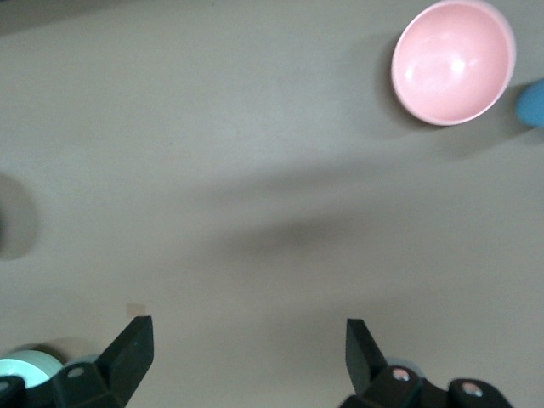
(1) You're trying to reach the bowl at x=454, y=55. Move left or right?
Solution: right
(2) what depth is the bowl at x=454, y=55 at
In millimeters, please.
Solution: 407
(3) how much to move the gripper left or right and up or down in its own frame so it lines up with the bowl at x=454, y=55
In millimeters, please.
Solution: right 238; up 217
